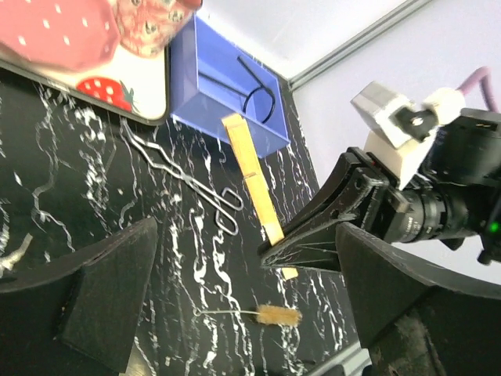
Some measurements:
Operator: Looking at the blue box, how wide is it?
Options: 5.6 cm | 54.8 cm | 25.6 cm | 12.0 cm
Robot: 25.6 cm
Operator: Between the blue box seen at (206,66) and the brush seen at (268,315), how far is it?
Options: 81.3 cm | 26.3 cm | 46.2 cm | 15.0 cm
Robot: 46.2 cm
Operator: How far does the camera sit from the blue box?
Options: 38.2 cm | 59.1 cm | 24.6 cm
Robot: 59.1 cm
Operator: I'd like the distance from the camera to the strawberry-print tray.
Options: 67.8 cm | 42.8 cm
Robot: 42.8 cm
Operator: Given the slim wooden stick seen at (236,124) and the brush seen at (268,315), return the one farther from the camera.
Options: the slim wooden stick | the brush
Robot: the brush
